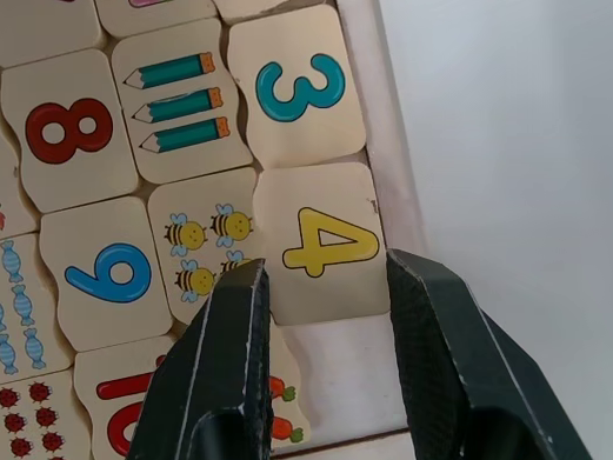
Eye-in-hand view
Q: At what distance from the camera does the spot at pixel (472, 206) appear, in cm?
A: 11.8
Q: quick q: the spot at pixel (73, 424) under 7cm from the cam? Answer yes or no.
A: no
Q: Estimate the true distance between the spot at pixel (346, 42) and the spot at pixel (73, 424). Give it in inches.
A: 4.6
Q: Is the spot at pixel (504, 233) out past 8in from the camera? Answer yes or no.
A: no
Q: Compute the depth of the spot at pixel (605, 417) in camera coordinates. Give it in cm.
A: 12.6
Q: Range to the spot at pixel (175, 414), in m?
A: 0.059
